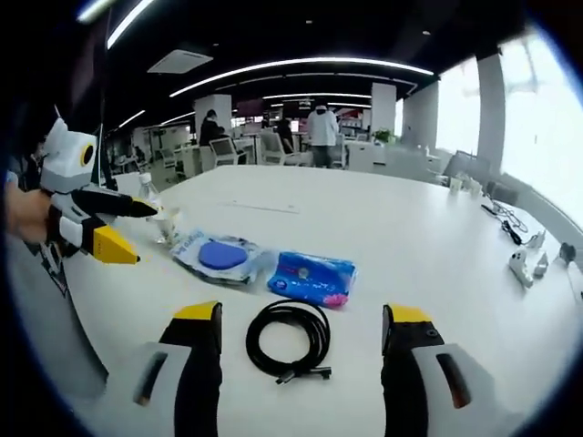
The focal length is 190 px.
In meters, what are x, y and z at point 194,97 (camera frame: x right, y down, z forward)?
(-3.501, -4.107, 4.652)

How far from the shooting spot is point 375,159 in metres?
2.940

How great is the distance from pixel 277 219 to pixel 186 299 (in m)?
0.312

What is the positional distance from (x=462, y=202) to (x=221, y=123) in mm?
6477

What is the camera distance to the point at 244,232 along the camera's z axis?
0.451 meters

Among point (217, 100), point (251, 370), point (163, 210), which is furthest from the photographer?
point (217, 100)

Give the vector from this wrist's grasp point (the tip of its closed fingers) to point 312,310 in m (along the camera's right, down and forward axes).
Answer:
(0.008, 0.075, 0.130)

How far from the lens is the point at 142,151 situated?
3992 millimetres

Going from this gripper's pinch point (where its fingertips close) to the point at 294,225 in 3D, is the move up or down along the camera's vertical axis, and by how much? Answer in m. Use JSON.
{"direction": "up", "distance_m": 0.046}

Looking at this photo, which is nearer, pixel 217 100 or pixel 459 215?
pixel 459 215

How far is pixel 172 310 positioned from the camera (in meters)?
0.233

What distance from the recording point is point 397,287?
0.289 meters

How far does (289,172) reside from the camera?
984 mm

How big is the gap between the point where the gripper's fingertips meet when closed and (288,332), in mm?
137

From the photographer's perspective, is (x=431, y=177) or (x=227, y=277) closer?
(x=227, y=277)

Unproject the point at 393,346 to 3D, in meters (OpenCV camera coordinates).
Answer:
(0.039, 0.052, 0.061)

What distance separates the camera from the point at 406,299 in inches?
10.37

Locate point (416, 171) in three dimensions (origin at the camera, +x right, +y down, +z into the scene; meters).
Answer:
(1.230, -0.526, 1.702)

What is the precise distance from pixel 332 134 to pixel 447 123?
106.27 inches

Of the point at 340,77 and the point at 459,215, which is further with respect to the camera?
the point at 340,77

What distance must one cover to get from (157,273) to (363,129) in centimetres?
604.7

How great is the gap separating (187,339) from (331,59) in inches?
179.95

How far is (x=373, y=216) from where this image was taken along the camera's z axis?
531 mm

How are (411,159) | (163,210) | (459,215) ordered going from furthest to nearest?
(411,159) > (459,215) > (163,210)

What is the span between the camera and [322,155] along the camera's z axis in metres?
2.825

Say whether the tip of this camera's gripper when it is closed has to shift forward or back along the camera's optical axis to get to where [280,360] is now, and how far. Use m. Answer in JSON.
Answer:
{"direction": "forward", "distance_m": 0.058}

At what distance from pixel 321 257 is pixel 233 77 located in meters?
5.943
